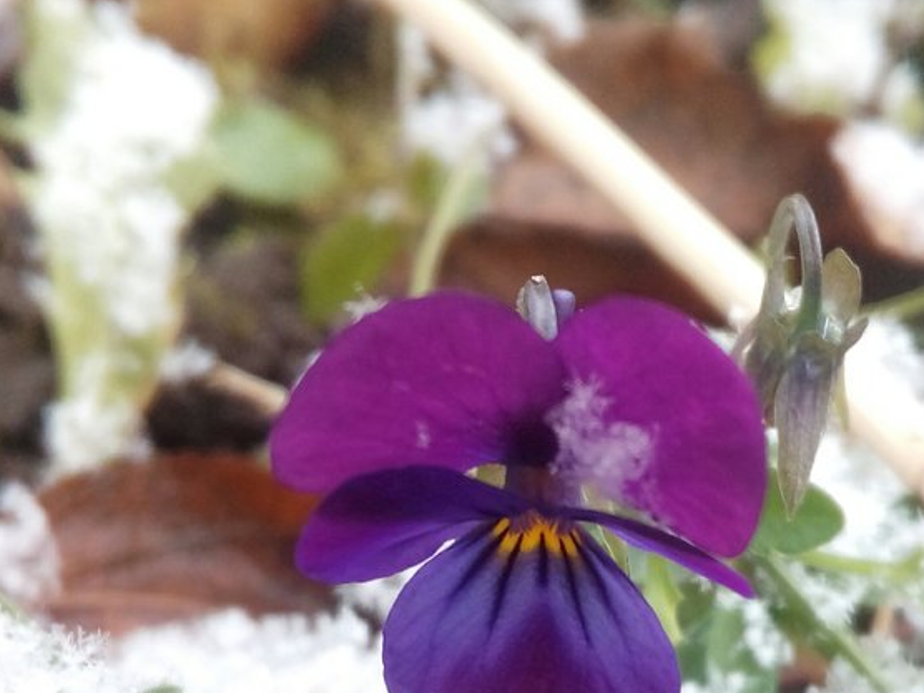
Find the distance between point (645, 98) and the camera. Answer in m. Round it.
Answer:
Somewhere near 0.21 m.
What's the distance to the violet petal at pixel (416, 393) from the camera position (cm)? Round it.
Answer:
Somewhere near 12 cm.
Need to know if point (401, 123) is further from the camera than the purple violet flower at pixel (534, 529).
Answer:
yes
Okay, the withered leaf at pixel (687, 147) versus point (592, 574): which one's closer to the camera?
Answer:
Should be point (592, 574).
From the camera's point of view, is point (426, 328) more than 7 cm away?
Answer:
yes
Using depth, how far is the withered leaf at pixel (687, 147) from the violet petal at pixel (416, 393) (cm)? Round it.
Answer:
The distance is about 10 cm.
